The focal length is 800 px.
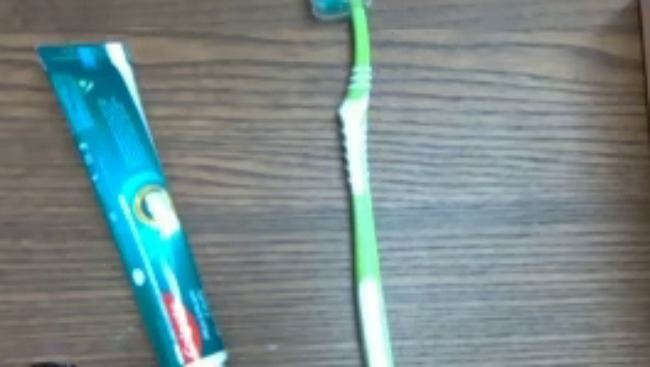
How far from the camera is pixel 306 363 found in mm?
299

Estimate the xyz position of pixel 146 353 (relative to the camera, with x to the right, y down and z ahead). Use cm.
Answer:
(-6.1, 5.9, 29.9)

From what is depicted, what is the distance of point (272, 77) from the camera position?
319 millimetres

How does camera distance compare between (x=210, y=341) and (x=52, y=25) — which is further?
(x=52, y=25)

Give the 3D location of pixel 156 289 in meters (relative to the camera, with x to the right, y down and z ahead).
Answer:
(-0.054, 0.035, 0.282)

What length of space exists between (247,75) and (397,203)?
7.7cm

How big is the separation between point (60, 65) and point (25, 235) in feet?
0.202

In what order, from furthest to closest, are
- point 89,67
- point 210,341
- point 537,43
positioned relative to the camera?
point 537,43 > point 89,67 > point 210,341

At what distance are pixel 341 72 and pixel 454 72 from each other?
0.046 meters

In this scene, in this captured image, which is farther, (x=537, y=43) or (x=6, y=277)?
(x=537, y=43)

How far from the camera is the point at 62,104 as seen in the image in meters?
0.291

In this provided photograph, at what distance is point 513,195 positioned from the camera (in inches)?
12.31

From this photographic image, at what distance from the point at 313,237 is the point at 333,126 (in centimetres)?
4.4

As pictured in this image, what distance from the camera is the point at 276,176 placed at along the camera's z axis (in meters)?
0.312

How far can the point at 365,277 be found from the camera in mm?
301

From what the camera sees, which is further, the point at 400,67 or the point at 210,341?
the point at 400,67

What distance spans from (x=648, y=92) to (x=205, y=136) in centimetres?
18.0

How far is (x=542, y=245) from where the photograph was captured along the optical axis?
30.9cm

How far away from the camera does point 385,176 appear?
1.027 feet

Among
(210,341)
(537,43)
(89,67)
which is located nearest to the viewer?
(210,341)

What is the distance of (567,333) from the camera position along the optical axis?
0.994 ft

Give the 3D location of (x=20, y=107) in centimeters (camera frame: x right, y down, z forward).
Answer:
(-10.9, -2.9, 31.4)

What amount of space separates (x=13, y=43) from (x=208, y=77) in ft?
0.235
